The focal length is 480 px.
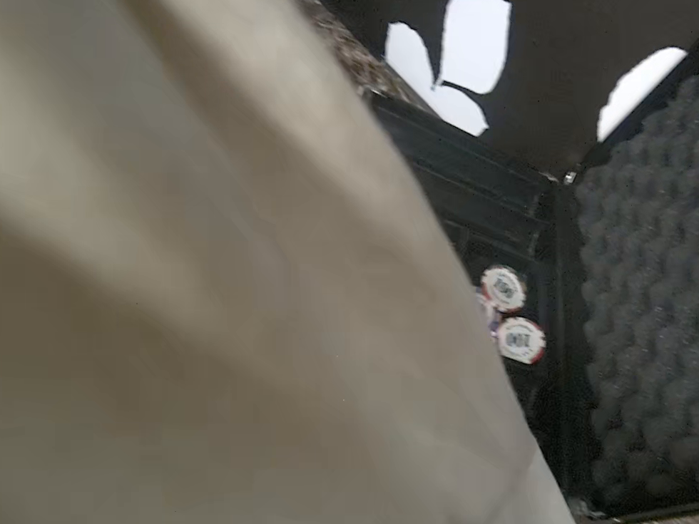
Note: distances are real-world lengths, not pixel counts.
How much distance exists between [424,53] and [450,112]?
2.40 inches

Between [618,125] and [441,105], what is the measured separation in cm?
19.2

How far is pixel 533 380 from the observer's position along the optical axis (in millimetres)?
338

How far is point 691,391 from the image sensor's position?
9.57 inches

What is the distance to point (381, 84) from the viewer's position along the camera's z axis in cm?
49.2

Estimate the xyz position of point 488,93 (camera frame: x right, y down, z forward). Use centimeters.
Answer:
(14.3, -15.6, 48.5)

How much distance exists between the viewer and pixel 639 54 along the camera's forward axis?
1.227 ft

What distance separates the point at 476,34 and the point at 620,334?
0.983 feet

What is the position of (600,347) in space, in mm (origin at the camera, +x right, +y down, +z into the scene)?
(187, 59, 325)

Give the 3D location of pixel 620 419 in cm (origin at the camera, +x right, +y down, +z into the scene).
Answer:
(18.1, 9.8, 28.6)

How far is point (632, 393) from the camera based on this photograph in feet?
0.935

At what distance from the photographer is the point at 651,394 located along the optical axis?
269 mm

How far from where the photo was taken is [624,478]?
264mm

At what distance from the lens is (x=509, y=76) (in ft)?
1.512

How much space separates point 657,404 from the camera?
26.3cm
